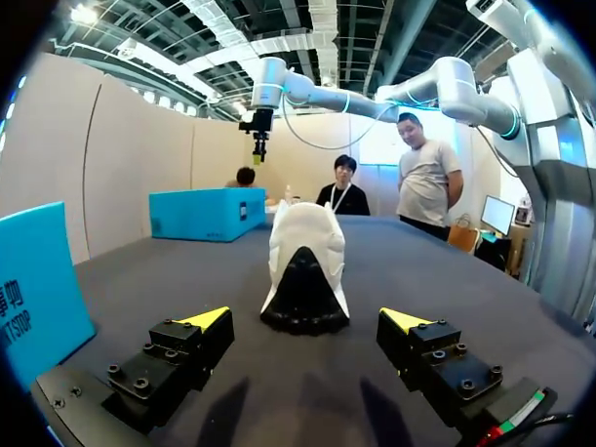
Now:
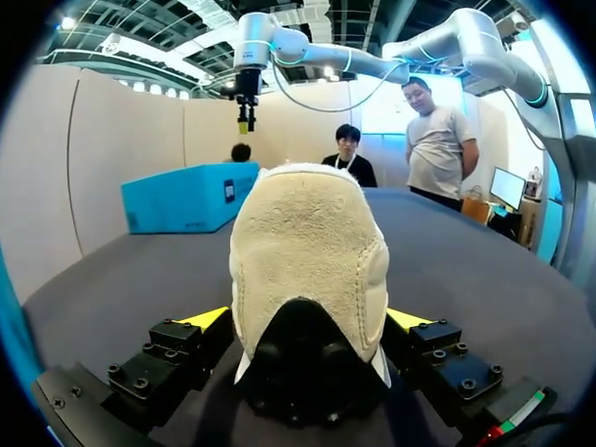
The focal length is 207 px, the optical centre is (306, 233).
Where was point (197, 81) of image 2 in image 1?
[205, 98]
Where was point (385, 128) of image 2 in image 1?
[381, 159]
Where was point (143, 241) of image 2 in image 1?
[166, 245]
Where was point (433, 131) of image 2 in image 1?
[422, 164]
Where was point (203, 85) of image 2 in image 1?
[210, 102]
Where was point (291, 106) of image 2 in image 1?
[294, 134]
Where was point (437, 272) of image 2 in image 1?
[394, 274]
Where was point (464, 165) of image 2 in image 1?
[449, 195]
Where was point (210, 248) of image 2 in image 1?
[226, 256]
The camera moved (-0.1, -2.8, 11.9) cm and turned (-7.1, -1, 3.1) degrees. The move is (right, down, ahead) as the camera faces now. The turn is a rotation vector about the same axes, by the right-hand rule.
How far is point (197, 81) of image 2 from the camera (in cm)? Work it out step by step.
Same point in image 1: (205, 98)
Lens distortion: too large to triangulate
Depth by eye ≈ 377.7 cm
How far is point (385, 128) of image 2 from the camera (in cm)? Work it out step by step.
Same point in image 1: (381, 159)
Lens distortion: too large to triangulate
Depth by eye ≈ 165.7 cm
